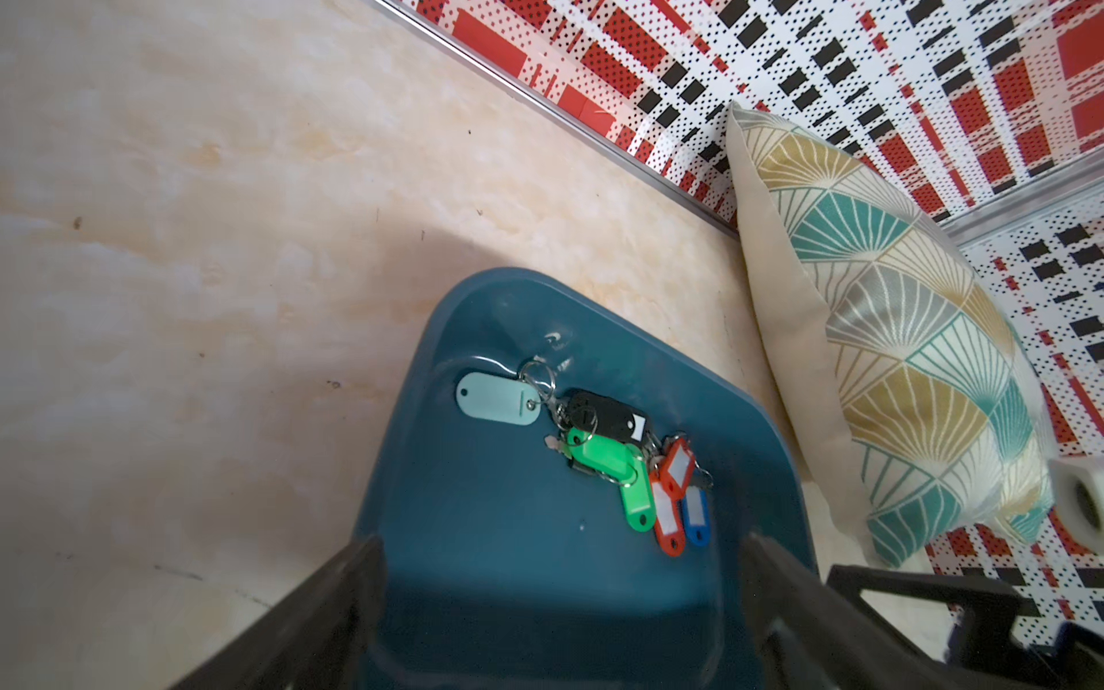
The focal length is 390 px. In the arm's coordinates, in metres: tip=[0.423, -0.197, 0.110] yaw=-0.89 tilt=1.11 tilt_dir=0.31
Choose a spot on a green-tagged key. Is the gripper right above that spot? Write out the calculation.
Green-tagged key: pixel (638, 499)
Spot straight below the gripper: (421, 568)
Offset right in the picture ≈ 0.127 m
Offset up in the picture ≈ 0.036 m
Picture right, in the arm's axes = (cos(yaw), sin(yaw)) = (cos(-0.89), sin(-0.89)) = (0.629, -0.777)
Picture up, in the arm's axes = (-sin(yaw), cos(yaw)) = (0.777, 0.629)
Move = offset right × picture right + offset up × picture up = 0.127 × (0.629, -0.777) + 0.036 × (0.777, 0.629) = (0.108, -0.076) m
Target = tip + move = (0.423, -0.197) + (0.108, -0.076) = (0.531, -0.273) m
Distance to move = √(0.108² + (-0.076)²) = 0.132 m
Lined up (within 0.02 m)? 0.132 ≥ 0.02, so no
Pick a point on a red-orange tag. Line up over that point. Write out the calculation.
Red-orange tag: pixel (669, 523)
Spot straight below the gripper: (421, 568)
Offset right in the picture ≈ 0.151 m
Offset up in the picture ≈ 0.024 m
Picture right, in the arm's axes = (cos(yaw), sin(yaw)) = (cos(-0.89), sin(-0.89)) = (0.629, -0.777)
Picture up, in the arm's axes = (-sin(yaw), cos(yaw)) = (0.777, 0.629)
Move = offset right × picture right + offset up × picture up = 0.151 × (0.629, -0.777) + 0.024 × (0.777, 0.629) = (0.114, -0.102) m
Target = tip + move = (0.423, -0.197) + (0.114, -0.102) = (0.537, -0.299) m
Distance to move = √(0.114² + (-0.102)²) = 0.153 m
Lined up already (within 0.02 m)? 0.153 ≥ 0.02, so no
